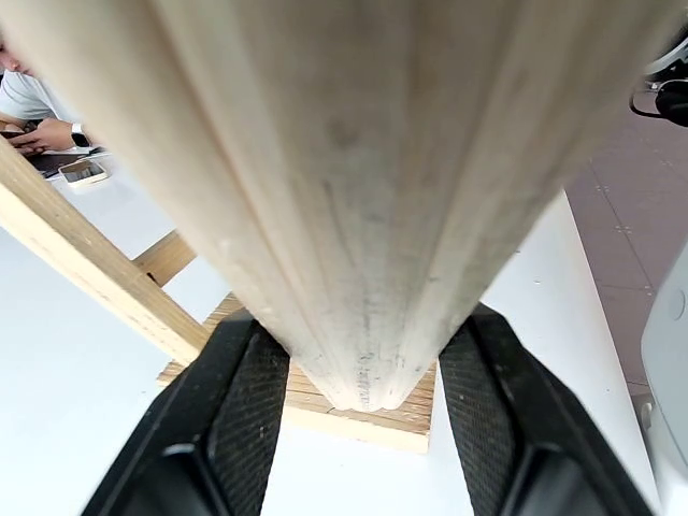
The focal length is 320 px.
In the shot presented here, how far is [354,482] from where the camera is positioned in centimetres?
22.0

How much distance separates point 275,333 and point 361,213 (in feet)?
0.138

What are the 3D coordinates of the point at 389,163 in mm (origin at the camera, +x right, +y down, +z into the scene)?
(4, -13, 38)

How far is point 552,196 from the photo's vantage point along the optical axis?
0.044 metres

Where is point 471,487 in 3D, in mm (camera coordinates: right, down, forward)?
(26, 46, 72)

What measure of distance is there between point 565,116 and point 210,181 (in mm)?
42

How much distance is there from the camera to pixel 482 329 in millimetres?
70

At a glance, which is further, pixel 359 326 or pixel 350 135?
pixel 359 326

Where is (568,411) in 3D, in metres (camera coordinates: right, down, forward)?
(0.037, 0.023, 0.057)

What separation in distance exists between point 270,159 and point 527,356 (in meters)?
0.059

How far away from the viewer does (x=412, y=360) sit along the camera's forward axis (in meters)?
0.082

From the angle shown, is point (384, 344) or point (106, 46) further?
point (384, 344)

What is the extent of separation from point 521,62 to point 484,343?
5.0cm

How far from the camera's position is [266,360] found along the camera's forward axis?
7.3cm

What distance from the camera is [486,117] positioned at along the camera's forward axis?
0.035m

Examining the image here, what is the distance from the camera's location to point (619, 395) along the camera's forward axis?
0.885 ft

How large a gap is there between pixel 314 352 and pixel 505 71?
0.214ft

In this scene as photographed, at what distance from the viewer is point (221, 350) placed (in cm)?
6.6

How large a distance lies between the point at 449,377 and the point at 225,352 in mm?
54

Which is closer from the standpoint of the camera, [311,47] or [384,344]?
[311,47]

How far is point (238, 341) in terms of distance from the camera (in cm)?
6.8
